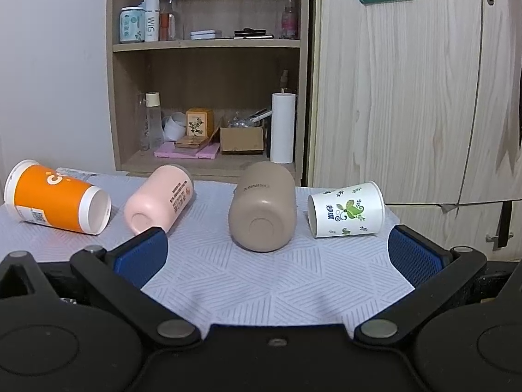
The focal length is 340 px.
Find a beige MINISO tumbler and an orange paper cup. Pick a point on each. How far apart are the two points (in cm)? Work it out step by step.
Beige MINISO tumbler: at (263, 204), depth ≈ 34.9 cm
Orange paper cup: at (38, 195), depth ≈ 34.5 cm
Difference across the image ≈ 28.0 cm
Depth difference = 34.9 − 34.5 = 0.4 cm
Distance = √(difference across the image² + depth difference²) = √(28.0² + 0.4²) = 28.0 cm
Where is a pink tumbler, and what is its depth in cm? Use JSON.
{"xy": [164, 195], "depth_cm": 38.2}
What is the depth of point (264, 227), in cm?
35.4
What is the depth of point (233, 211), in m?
0.357
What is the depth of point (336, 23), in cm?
66.5
